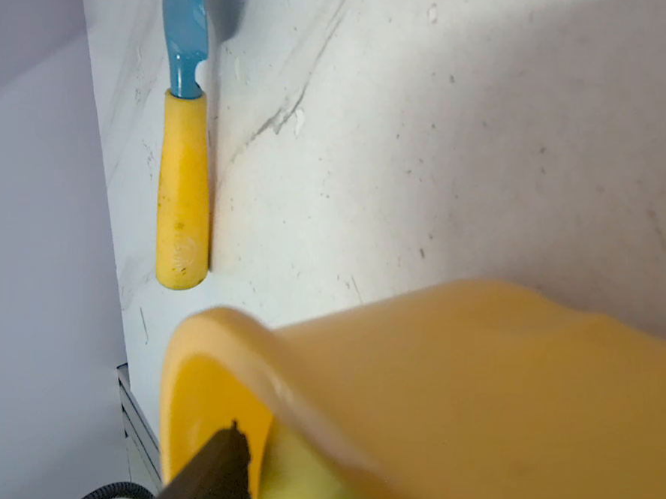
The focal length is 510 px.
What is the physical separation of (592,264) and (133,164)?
1.306 ft

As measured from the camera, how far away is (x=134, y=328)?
523 mm

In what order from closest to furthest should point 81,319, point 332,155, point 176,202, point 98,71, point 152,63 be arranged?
point 332,155 < point 176,202 < point 152,63 < point 98,71 < point 81,319

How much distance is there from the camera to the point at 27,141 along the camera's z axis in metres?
0.53

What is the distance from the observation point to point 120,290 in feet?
1.84

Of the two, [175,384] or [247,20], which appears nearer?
[175,384]

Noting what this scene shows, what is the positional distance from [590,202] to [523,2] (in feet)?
0.13

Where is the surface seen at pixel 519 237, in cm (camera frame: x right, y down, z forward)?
(4.1, -0.3, 10.5)

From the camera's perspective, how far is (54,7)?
512mm

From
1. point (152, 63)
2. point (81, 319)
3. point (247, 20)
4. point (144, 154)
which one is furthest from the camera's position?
point (81, 319)

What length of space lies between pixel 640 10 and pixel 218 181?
0.22m

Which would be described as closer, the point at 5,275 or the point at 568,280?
the point at 568,280

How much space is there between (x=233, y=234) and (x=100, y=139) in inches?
14.50

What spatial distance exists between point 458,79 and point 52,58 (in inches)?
20.73

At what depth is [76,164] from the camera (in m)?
0.56

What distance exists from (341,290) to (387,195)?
0.04 metres

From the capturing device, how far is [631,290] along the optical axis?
0.09 m

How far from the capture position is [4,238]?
0.54m

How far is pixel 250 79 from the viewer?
0.678ft

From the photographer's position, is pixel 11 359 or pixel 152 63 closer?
pixel 152 63

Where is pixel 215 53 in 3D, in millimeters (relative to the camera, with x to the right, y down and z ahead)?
(-53, -85, 234)

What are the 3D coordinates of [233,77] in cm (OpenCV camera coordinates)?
(-4.2, -7.1, 22.2)

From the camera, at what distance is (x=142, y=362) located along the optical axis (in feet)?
1.68
